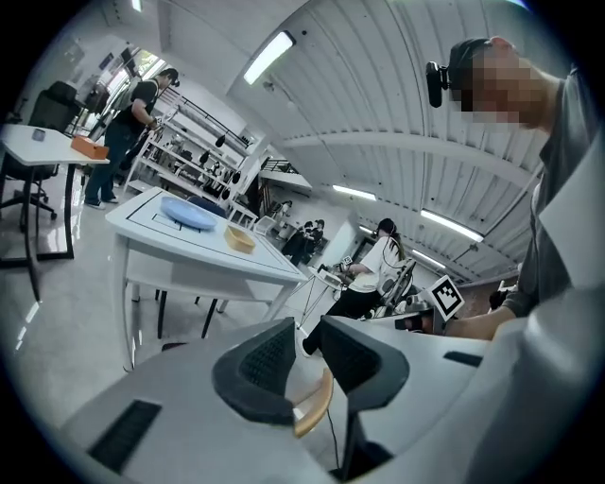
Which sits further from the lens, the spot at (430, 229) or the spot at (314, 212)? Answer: The spot at (314, 212).
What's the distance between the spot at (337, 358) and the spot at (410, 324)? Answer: About 7.6 inches.
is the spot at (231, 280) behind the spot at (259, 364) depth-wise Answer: Yes.
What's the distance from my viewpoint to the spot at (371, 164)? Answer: About 95.5 inches.
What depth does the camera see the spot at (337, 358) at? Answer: About 3.4 inches.
